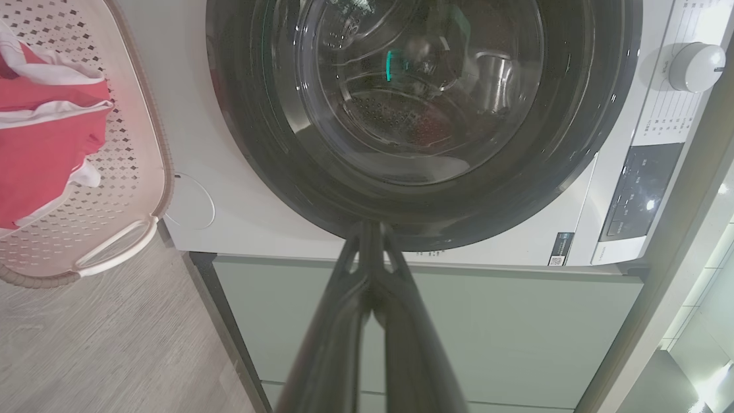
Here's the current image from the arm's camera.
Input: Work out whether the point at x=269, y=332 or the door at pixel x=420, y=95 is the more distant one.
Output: The point at x=269, y=332.
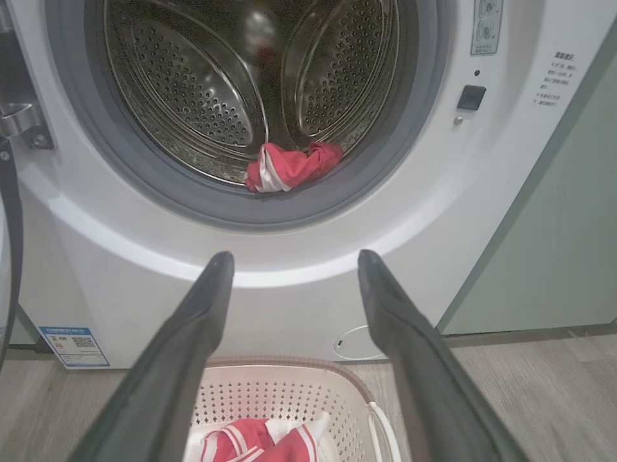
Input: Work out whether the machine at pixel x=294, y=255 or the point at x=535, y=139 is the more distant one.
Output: The machine at pixel x=294, y=255.
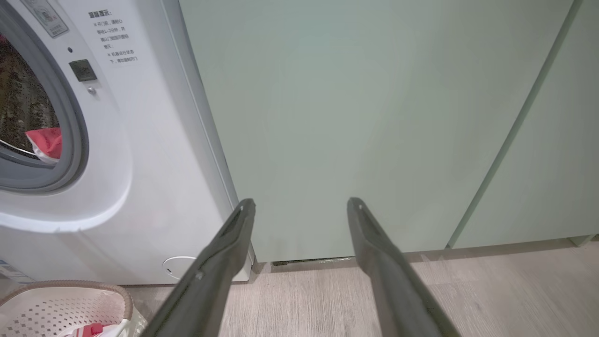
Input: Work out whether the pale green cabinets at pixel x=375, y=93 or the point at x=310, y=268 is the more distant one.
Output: The point at x=310, y=268.
